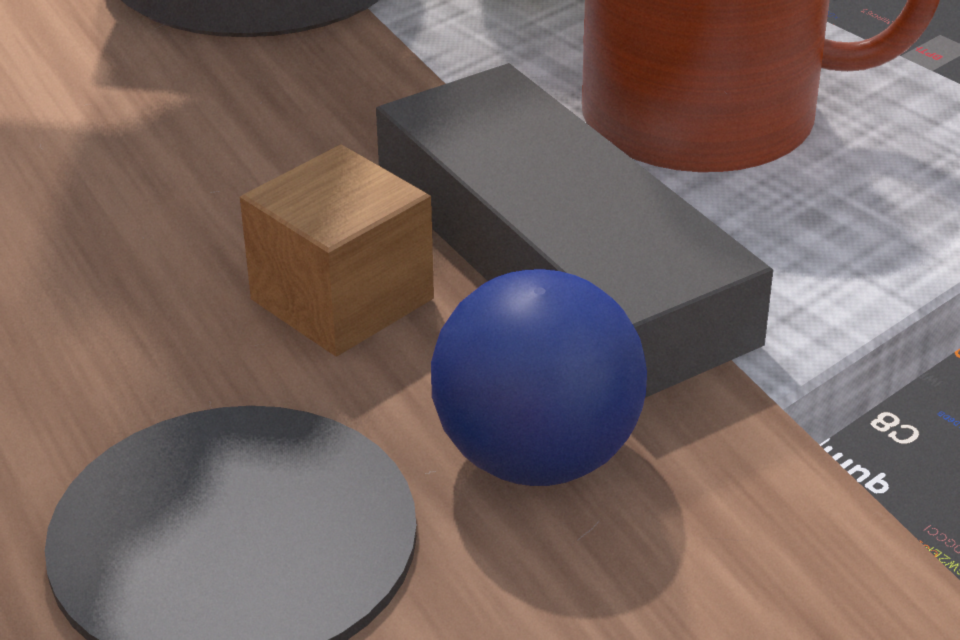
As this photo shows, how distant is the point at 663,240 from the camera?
0.523 meters

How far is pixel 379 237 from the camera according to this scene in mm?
517

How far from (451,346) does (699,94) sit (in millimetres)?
167

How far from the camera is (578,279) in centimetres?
46.9

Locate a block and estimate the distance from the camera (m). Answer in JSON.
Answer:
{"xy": [576, 216], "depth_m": 0.533}

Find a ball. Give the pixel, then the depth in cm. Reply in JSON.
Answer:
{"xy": [538, 377], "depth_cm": 44.8}

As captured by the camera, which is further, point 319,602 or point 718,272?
point 718,272

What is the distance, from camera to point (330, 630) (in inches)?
17.33

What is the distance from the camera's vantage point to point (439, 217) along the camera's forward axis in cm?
57.0

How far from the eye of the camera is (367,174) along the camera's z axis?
1.748ft

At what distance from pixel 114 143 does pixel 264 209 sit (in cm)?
12.2

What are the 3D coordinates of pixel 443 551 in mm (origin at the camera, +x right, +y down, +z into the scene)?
(-9, 59, 466)

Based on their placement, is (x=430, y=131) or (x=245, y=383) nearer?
(x=245, y=383)

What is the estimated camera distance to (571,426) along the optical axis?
452mm

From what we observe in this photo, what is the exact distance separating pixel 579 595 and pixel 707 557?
0.117 ft

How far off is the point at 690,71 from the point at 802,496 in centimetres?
16.2

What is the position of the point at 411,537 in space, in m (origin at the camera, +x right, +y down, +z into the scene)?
(-0.018, 0.056, 0.465)

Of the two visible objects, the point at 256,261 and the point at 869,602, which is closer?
the point at 869,602

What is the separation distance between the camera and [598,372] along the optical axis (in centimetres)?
45.2
